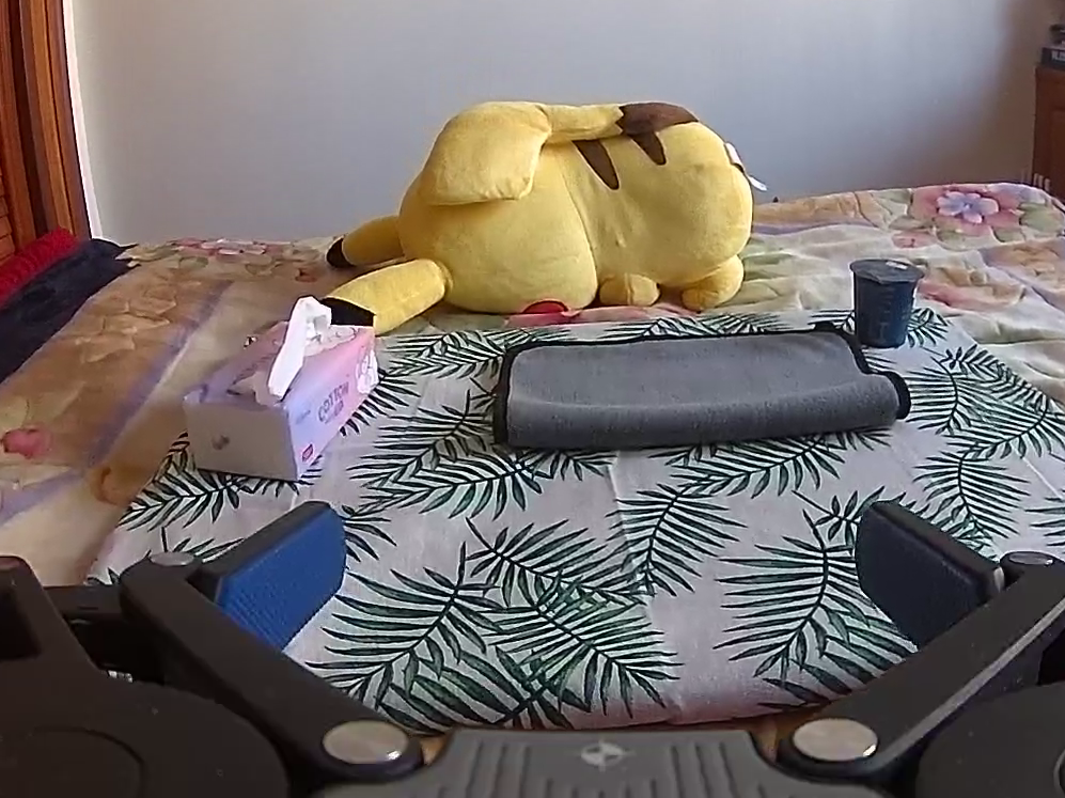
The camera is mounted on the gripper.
What's the minimum gripper opening that fits around the yellow plush toy at pixel [586, 224]? Tell me briefly. -> I'd say 21.2 cm.
Compare the palm-leaf cloth at pixel [598, 546] with the grey towel at pixel [693, 387]: which one is closer to the camera? Tell me briefly. -> The nearer one is the palm-leaf cloth.
What's farther from the viewpoint: the yellow plush toy at pixel [586, 224] or the dark blue cup at pixel [885, 300]? Tell me briefly. -> Looks like the yellow plush toy.
Please report the distance between the lens and the tissue box at pixel [287, 412]. Tell me briefly. -> Maybe 46.3 cm.
